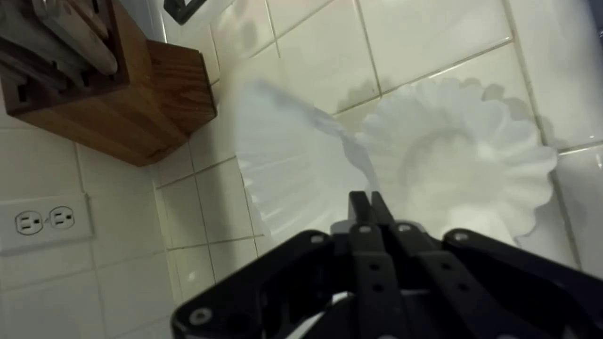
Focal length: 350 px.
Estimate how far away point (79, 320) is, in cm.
52.5
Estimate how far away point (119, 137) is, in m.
0.468
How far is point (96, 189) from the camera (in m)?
0.586
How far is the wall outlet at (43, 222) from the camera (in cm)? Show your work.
Physical size ≈ 7.4 cm
Opposite edges: (40, 198), (46, 246)
Size in pixels = √((46 − 40)² + (246 − 198)²) = 48 px
Distance from the camera = focal length × physical size ÷ size in pixels = 350 × 7.4 ÷ 48 = 54.0 cm
